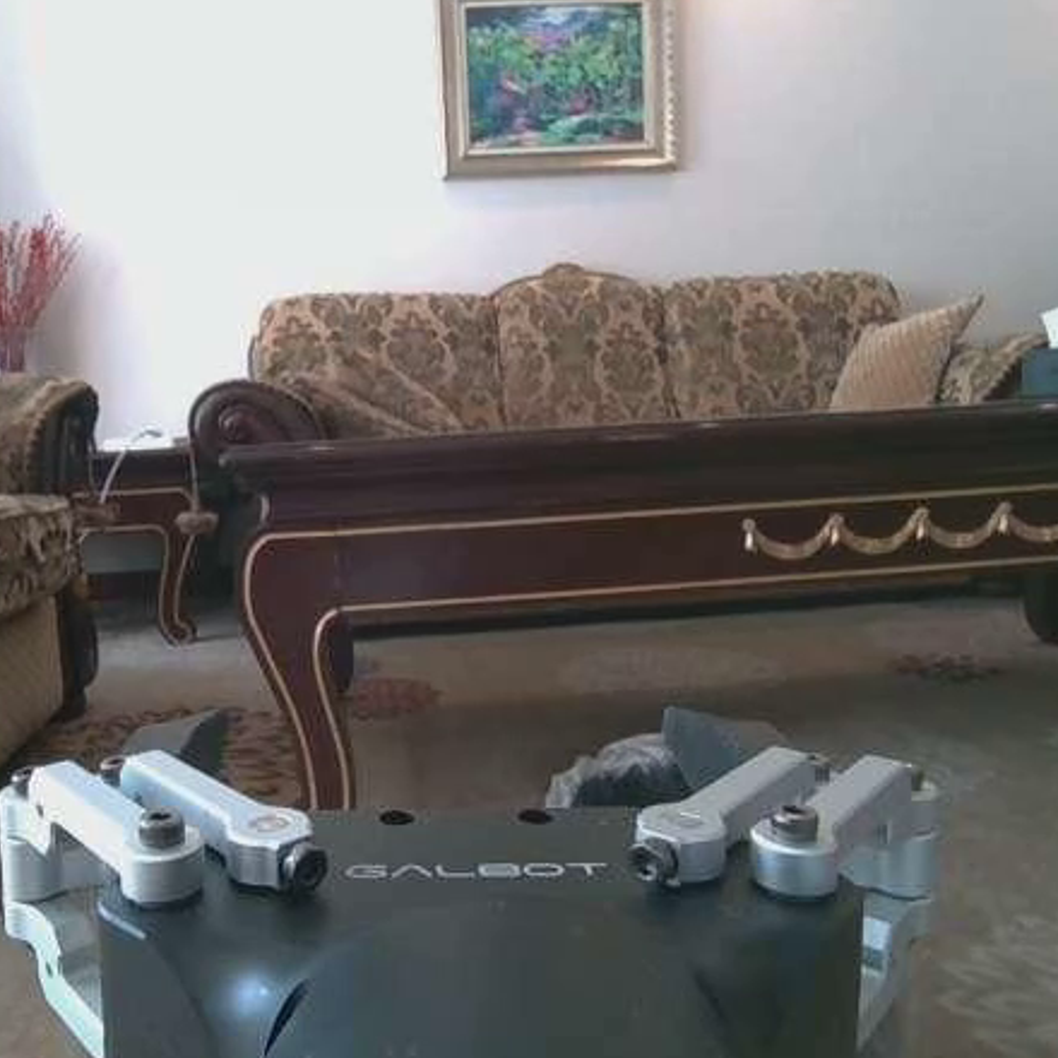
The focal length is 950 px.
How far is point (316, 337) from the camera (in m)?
2.870
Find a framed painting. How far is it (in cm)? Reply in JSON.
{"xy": [561, 63], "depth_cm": 313.6}
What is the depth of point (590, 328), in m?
2.922
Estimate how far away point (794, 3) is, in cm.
316.7
